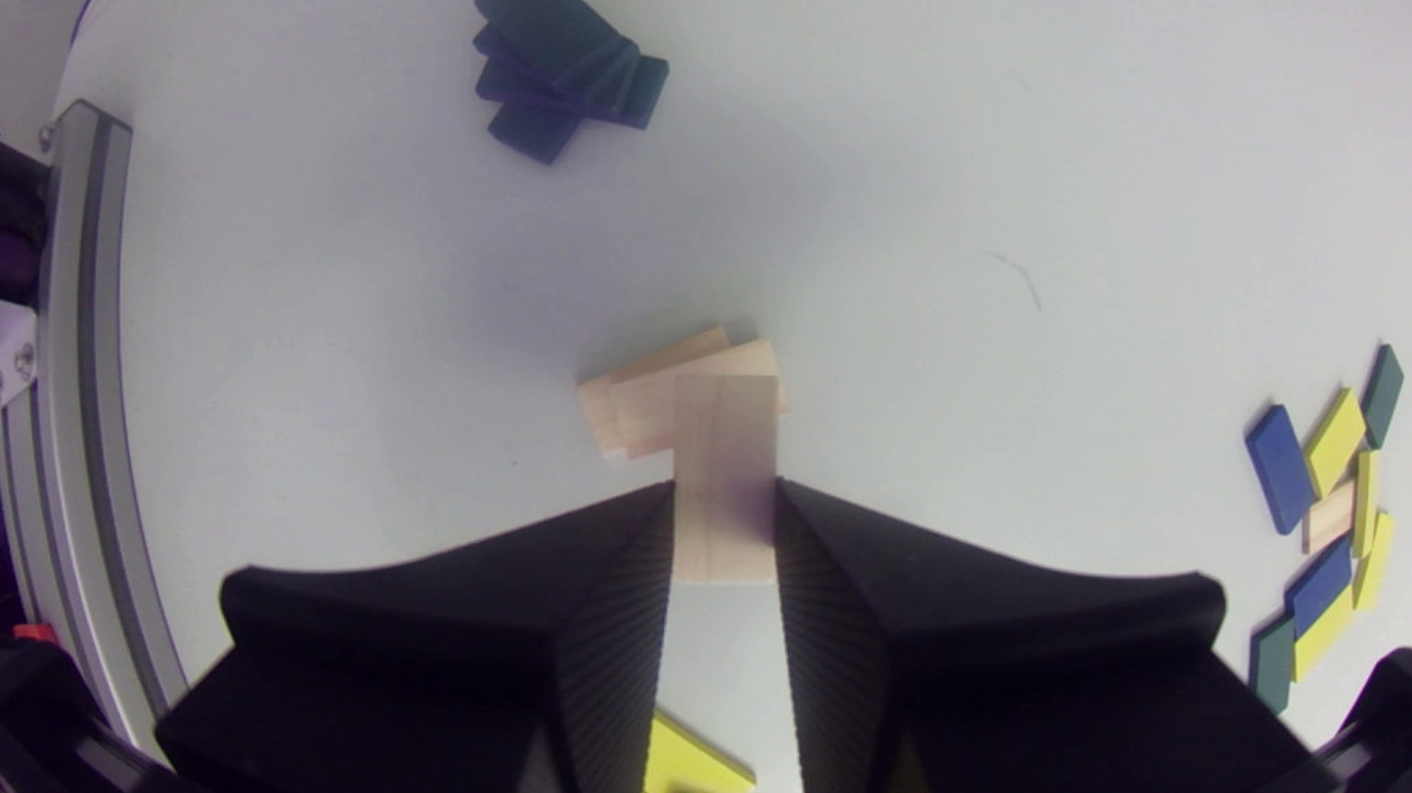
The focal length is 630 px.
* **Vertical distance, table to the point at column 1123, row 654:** 10.7 centimeters
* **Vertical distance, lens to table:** 15.7 centimeters
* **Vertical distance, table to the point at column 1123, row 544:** 0.0 centimeters
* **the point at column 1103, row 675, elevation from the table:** 10.5 centimeters
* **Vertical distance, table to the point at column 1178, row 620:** 10.8 centimeters
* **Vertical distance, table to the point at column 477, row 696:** 10.6 centimeters
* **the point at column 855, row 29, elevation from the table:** 0.0 centimeters
